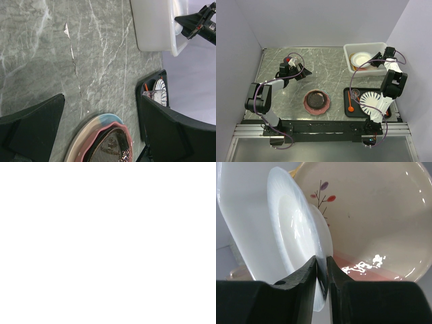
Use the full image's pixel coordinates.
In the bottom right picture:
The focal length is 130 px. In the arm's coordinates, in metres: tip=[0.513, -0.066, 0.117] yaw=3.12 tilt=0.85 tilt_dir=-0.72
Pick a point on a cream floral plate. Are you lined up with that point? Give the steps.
Cream floral plate: pixel (378, 213)
Spot straight below the gripper: (349, 244)
Offset right in the image ≈ 0.031 m
Offset up in the image ≈ 0.046 m
Image right, in the arm's axes = (cos(yaw), sin(yaw)) = (cos(3.12), sin(3.12)) = (-1.000, 0.022)
Image up, in the arm's axes = (-sin(yaw), cos(yaw)) = (-0.022, -1.000)
Move = offset right · image right + offset up · image up = 0.031 · (-1.000, 0.022) + 0.046 · (-0.022, -1.000) = (-0.032, -0.045) m
Target = tip + move = (0.513, -0.066) + (-0.032, -0.045) = (0.481, -0.111) m
Length of the move = √((-0.032)² + (-0.045)²) = 0.055 m
Lined up (within 0.02 m)? 0.055 ≥ 0.02, so no
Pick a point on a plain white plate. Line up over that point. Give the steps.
Plain white plate: pixel (294, 236)
Spot straight below the gripper: (349, 244)
Offset right in the image ≈ -0.085 m
Offset up in the image ≈ 0.001 m
Image right, in the arm's axes = (cos(yaw), sin(yaw)) = (cos(3.12), sin(3.12)) = (-1.000, 0.022)
Image up, in the arm's axes = (-sin(yaw), cos(yaw)) = (-0.022, -1.000)
Move = offset right · image right + offset up · image up = -0.085 · (-1.000, 0.022) + 0.001 · (-0.022, -1.000) = (0.085, -0.003) m
Target = tip + move = (0.513, -0.066) + (0.085, -0.003) = (0.598, -0.069) m
Length of the move = √(0.085² + (-0.003)²) = 0.085 m
Lined up to begin with (within 0.02 m)? 0.085 ≥ 0.02, so no
